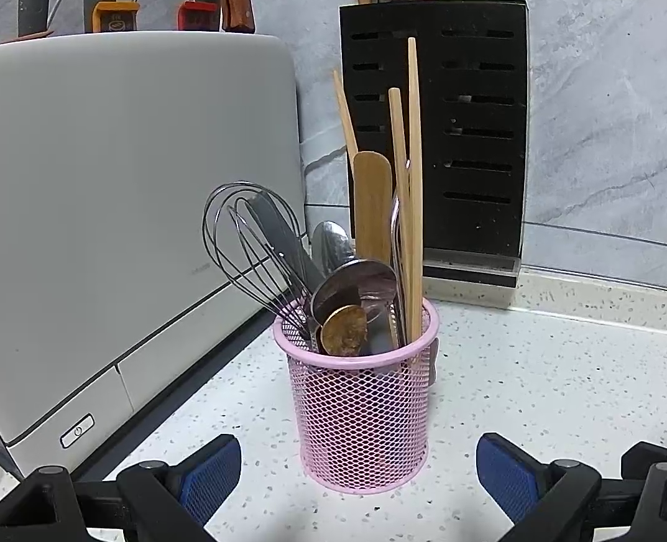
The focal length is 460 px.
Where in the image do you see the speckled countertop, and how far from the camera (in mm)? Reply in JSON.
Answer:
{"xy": [542, 388], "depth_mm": 316}

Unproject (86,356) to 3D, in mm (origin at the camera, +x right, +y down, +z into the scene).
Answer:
(-159, 50, 263)

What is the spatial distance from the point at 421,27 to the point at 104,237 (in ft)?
1.045

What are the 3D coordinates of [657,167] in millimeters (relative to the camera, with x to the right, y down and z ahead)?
(305, -110, 354)

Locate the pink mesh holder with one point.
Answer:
(365, 407)

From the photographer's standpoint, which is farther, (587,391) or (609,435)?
(587,391)

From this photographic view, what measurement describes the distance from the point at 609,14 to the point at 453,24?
0.156 meters

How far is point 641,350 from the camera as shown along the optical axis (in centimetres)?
34.9

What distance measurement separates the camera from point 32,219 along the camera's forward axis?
215 millimetres

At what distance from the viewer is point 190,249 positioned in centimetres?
34.7

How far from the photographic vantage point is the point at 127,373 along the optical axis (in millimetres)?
295

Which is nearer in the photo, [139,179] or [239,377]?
[139,179]

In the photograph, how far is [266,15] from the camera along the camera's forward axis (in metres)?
0.495

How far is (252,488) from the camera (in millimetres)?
252

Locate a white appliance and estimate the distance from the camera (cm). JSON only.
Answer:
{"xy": [95, 214], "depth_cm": 25.9}

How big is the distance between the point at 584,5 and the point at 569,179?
18.0 centimetres

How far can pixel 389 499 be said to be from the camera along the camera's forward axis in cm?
23.7

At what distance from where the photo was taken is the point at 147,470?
0.092 m

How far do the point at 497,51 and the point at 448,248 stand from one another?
196 millimetres

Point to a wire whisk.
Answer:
(247, 245)

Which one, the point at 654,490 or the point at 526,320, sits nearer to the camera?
the point at 654,490

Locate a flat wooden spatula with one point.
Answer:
(373, 208)
